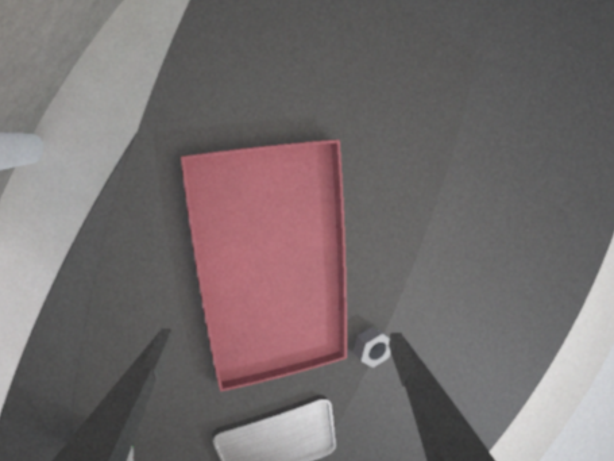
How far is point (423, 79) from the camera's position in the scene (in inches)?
14.52

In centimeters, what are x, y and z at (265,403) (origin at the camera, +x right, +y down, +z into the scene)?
(-4.4, 19.7, 38.9)

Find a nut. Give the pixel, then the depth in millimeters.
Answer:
(377, 350), 421 millimeters

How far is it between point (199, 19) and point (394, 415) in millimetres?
542

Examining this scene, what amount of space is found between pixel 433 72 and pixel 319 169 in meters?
0.181

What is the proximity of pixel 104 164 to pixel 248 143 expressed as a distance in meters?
0.844

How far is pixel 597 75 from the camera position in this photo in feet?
1.728

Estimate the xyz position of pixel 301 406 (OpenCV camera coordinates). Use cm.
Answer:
(-0.3, 20.4, 39.8)

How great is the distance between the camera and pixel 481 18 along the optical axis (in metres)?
0.386

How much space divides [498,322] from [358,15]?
482 millimetres

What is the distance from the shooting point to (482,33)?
1.283 feet

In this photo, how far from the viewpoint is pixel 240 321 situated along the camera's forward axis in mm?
349

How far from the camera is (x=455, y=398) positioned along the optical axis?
532mm

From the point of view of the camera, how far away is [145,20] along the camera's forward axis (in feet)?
2.937

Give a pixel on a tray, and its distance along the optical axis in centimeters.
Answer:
(270, 257), 34.5 centimeters

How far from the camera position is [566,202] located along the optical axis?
538 millimetres
